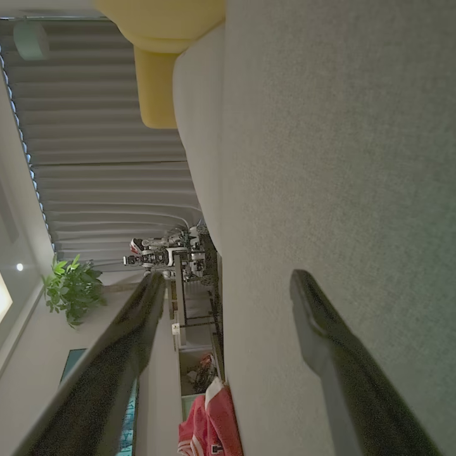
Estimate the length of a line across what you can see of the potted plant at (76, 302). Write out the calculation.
True span ≈ 75.4 cm
Edges: (71, 262), (79, 325)
Span in the image = √((79 - 71)² + (325 - 262)²) = 64 px
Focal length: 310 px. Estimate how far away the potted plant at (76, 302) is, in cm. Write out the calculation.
Distance from the camera = focal length × true span / span in the image = 310 × 75.4 / 64 = 365.2 cm
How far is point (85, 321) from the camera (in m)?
3.655
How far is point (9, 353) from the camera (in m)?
3.187
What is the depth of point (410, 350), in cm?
13.8
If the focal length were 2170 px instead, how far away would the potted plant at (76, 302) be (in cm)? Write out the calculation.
Distance from the camera = focal length × true span / span in the image = 2170 × 75.4 / 64 = 2556.5 cm
